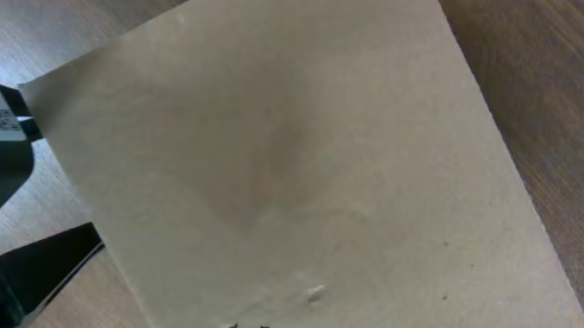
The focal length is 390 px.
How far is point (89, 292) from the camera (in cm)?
28.6
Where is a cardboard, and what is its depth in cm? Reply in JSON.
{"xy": [270, 130], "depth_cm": 12.8}
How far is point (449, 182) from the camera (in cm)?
13.4
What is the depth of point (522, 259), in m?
0.136
